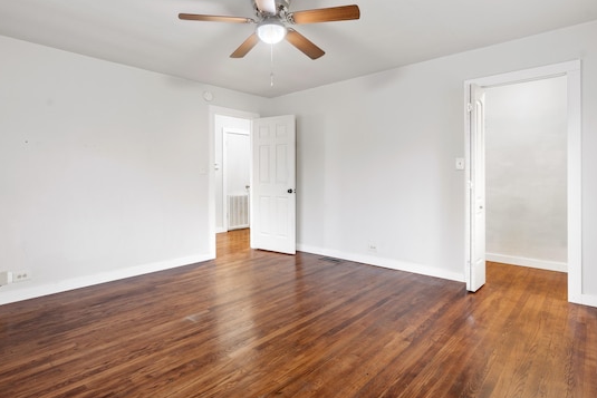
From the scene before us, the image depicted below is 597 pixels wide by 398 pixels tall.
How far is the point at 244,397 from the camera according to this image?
185cm

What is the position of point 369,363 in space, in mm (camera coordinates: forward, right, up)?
(2182, 463, -1075)

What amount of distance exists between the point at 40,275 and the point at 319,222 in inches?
139

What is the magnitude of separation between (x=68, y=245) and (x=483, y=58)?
16.3ft

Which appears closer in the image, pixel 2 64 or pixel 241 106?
pixel 2 64

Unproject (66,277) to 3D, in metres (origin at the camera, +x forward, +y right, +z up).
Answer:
(3.47, -2.53, -0.84)

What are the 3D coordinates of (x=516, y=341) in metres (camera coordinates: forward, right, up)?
(2.49, 1.60, -1.05)

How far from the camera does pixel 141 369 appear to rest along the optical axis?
2098mm

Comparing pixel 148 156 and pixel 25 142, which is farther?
pixel 148 156

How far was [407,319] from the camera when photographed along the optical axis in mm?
2845

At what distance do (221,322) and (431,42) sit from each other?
3386mm

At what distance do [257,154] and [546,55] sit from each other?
12.7 ft

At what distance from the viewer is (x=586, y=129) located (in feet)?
9.98

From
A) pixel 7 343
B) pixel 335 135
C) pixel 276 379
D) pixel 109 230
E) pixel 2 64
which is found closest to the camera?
pixel 276 379

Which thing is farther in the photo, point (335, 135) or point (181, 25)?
point (335, 135)

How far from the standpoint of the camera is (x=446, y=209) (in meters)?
3.86

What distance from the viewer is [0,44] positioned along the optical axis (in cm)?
296

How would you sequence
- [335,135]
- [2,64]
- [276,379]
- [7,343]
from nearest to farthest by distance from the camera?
[276,379]
[7,343]
[2,64]
[335,135]

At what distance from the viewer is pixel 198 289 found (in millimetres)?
3547

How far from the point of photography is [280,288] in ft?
11.7

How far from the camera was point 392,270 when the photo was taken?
4264mm

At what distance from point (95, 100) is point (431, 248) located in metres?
4.34

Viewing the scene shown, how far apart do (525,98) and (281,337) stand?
440 cm
